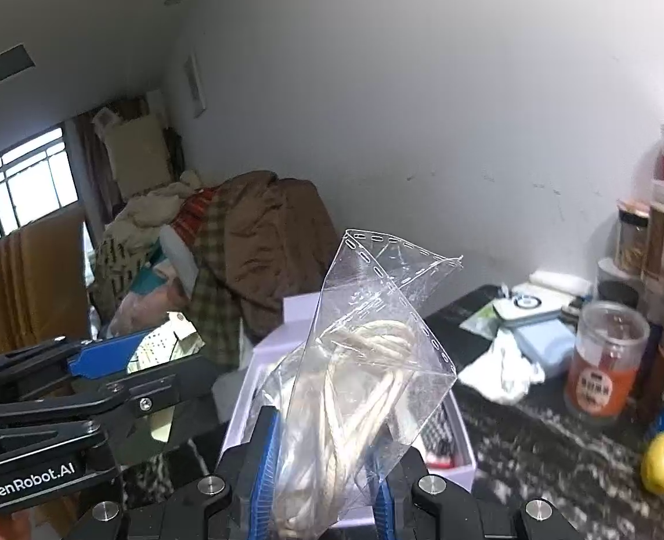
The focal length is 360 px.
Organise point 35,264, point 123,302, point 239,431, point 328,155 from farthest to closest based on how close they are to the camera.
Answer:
point 123,302 > point 328,155 > point 35,264 > point 239,431

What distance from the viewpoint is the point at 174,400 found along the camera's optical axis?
0.127 meters

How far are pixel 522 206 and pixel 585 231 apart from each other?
0.408 ft

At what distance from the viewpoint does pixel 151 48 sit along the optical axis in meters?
1.958

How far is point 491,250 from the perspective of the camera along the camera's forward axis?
0.633 m

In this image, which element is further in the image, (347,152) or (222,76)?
(222,76)

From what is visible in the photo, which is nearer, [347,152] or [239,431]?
[239,431]

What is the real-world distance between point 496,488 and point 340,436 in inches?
10.44

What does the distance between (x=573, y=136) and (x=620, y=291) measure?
240mm

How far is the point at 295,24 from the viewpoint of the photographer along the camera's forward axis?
86.7 centimetres

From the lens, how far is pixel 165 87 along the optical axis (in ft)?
8.219

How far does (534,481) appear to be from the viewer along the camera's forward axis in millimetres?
248

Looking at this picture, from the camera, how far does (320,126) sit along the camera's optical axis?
3.172 ft

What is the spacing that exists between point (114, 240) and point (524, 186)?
2.022 m

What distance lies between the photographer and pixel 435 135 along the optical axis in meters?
0.654

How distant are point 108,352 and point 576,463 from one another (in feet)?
1.297

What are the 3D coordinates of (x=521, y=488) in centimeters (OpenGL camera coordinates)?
(17.6, -19.0, -24.5)

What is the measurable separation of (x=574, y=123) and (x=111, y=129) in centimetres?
318.3

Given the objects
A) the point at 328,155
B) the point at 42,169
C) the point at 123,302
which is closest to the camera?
the point at 328,155

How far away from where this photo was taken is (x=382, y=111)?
2.451ft

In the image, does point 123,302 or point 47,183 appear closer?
point 123,302

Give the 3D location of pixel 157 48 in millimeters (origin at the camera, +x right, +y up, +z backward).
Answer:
(-1213, 1649, -1987)

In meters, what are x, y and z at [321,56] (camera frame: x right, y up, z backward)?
(-0.024, 0.579, -0.841)
